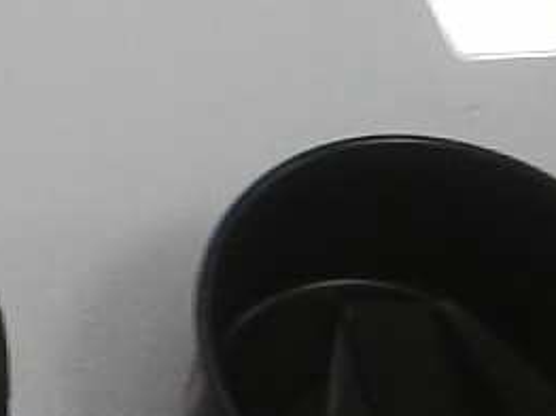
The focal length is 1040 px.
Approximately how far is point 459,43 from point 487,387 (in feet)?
1.683

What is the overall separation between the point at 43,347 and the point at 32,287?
0.031m

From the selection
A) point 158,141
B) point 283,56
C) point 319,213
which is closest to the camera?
point 319,213

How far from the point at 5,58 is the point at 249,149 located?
136 mm

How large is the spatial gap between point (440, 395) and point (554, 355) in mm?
339

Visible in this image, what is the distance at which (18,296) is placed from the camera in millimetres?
428

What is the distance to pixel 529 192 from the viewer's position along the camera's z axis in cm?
40.3

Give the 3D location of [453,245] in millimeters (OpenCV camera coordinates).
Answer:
(70, 15, 434)

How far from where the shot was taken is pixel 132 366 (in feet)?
1.355

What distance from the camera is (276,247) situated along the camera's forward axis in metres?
0.415

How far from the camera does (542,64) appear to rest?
59.0cm

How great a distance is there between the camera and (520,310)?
0.433 m

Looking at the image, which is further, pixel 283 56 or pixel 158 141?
pixel 283 56

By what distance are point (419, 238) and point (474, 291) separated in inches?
1.27

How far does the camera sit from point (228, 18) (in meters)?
0.572

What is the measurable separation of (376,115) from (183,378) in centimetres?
19.3

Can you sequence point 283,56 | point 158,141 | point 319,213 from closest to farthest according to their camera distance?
point 319,213, point 158,141, point 283,56

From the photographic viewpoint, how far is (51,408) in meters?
0.395

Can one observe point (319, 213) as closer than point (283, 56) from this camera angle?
Yes

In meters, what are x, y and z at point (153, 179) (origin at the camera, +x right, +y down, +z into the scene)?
(-0.058, -0.013, 0.484)

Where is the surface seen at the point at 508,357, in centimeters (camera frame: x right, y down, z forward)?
(2.1, 1.3, 9.9)

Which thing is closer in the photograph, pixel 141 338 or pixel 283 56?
pixel 141 338

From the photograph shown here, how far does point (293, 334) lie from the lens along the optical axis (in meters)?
0.432
